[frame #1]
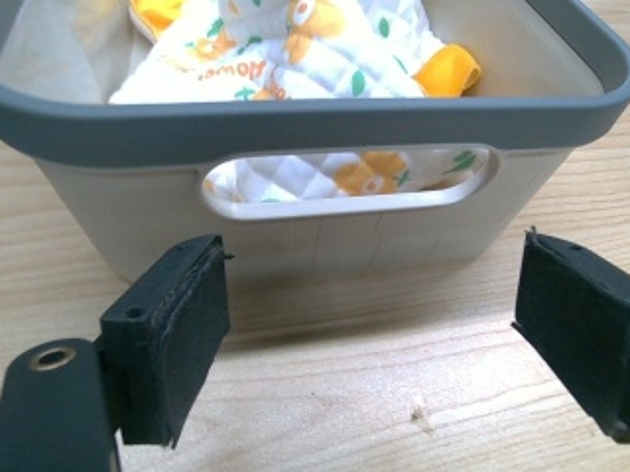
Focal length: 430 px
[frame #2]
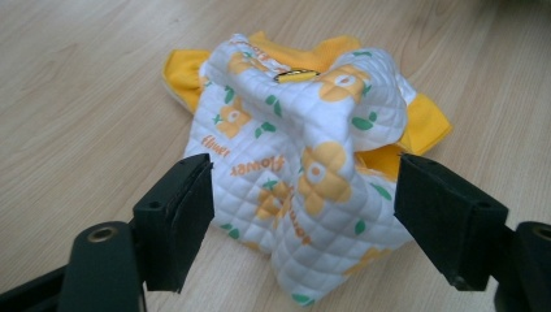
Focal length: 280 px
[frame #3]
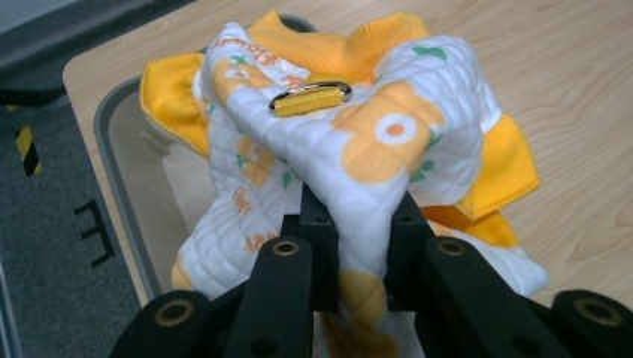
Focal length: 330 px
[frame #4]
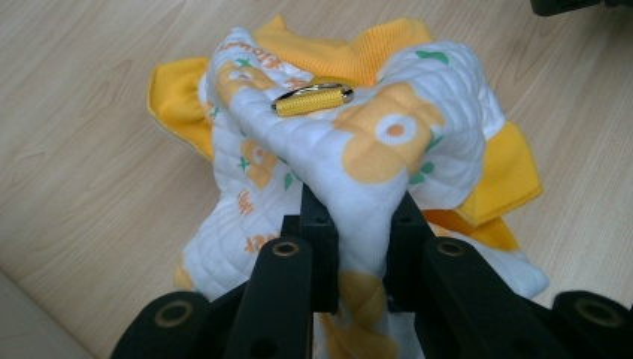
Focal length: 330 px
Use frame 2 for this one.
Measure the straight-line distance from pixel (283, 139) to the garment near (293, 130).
Looks like 18 mm.
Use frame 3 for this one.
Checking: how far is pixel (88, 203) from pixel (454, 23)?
Around 1055 mm, point to point.
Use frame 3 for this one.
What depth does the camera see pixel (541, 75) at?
346 mm, roughly.
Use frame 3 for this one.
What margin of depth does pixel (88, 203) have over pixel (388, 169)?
I'd say 881 mm.
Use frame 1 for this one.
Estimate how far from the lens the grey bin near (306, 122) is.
Estimated at 100 mm.
